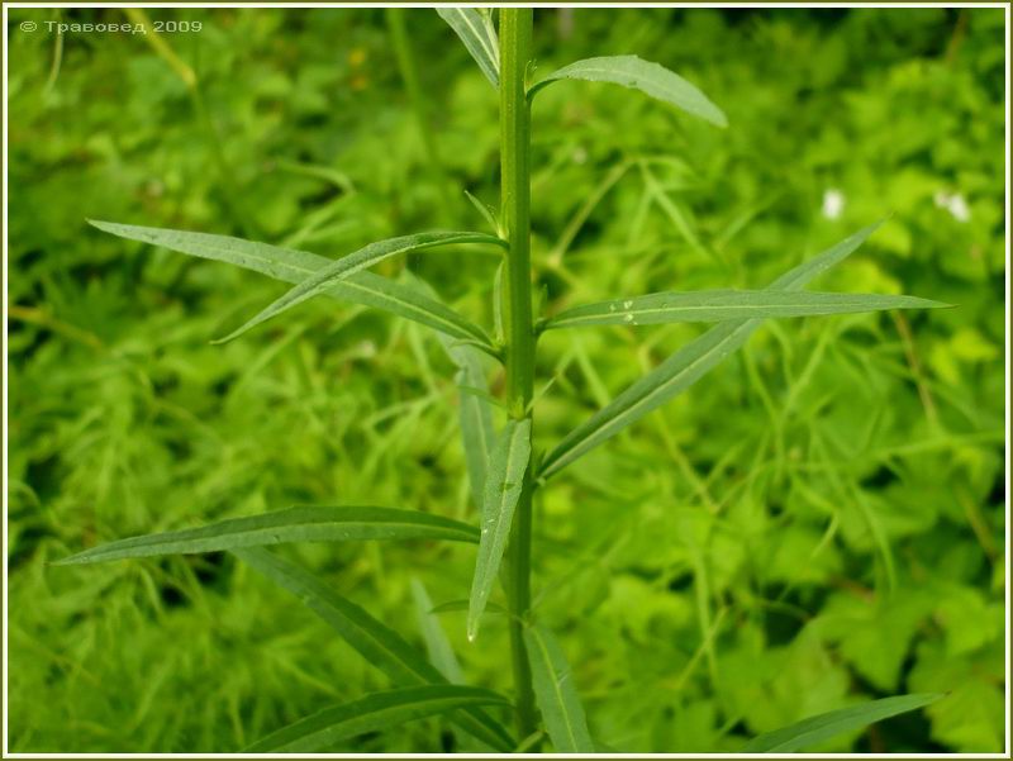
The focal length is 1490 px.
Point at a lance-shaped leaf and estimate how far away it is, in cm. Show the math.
Pixel: (286, 533)
Edges: (55, 564), (469, 526)
Apparent size = √((469 - 55)² + (564 - 526)²) = 416 px
True size ≈ 7.3 cm
Depth = focal length · true size / apparent size = 1490 · 7.3 / 416 = 26.1 cm
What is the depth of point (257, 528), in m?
0.256
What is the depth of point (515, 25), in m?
0.240
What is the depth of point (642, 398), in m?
0.282
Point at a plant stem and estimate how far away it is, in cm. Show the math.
Pixel: (519, 322)
Edges: (514, 8), (524, 732)
Apparent size = √((524 - 514)² + (732 - 8)²) = 724 px
True size ≈ 12.5 cm
Depth = focal length · true size / apparent size = 1490 · 12.5 / 724 = 25.7 cm
